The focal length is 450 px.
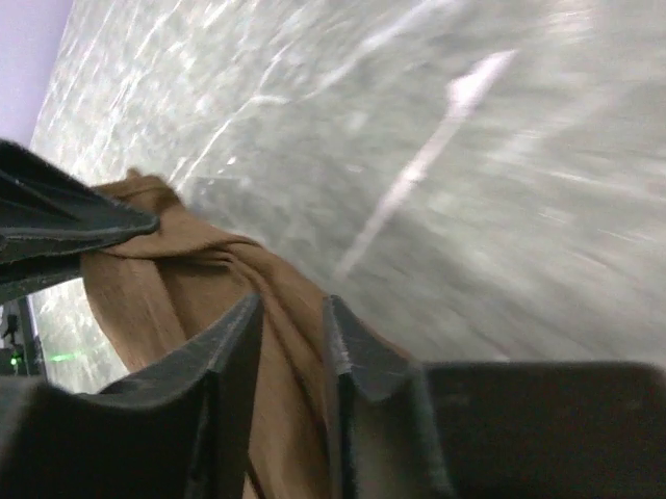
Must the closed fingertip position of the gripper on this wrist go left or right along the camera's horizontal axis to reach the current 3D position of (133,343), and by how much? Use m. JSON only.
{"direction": "left", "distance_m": 0.071}

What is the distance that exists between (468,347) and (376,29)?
12.9 cm

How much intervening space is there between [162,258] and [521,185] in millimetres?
154

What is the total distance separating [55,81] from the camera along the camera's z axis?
19.73 inches

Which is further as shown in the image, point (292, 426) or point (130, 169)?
point (130, 169)

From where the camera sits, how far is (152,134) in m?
0.314

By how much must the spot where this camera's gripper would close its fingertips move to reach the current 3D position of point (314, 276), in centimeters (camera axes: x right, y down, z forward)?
(0.5, -0.7, 4.6)

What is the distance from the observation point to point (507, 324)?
13.9cm

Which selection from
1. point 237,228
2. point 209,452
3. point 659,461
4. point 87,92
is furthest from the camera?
point 87,92

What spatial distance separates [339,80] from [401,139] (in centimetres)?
4.6

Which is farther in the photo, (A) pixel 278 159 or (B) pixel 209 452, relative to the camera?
(A) pixel 278 159

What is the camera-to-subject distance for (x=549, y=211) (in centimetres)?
13.4

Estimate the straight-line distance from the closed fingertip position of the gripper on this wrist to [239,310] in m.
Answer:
0.028

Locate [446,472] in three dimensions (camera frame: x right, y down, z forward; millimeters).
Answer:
(8, 15, 31)

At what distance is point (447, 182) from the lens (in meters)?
0.156

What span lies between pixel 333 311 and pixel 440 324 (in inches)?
1.94

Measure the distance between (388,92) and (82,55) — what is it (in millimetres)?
406

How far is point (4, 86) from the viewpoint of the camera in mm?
517

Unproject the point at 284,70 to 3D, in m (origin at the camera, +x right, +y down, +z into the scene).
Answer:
(-0.024, -0.089, 0.221)

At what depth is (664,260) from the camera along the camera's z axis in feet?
0.376

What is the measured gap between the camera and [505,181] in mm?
143

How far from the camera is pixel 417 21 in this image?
17.1 centimetres

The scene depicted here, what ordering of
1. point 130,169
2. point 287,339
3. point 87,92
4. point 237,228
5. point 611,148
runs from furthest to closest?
point 87,92 > point 130,169 > point 237,228 > point 287,339 > point 611,148

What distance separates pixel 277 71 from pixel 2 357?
418 millimetres

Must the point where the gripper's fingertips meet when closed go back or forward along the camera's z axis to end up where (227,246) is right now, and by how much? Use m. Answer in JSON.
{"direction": "forward", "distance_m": 0.054}

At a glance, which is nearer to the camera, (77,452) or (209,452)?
(77,452)

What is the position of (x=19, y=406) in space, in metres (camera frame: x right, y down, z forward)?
(-0.023, 0.011, 0.031)
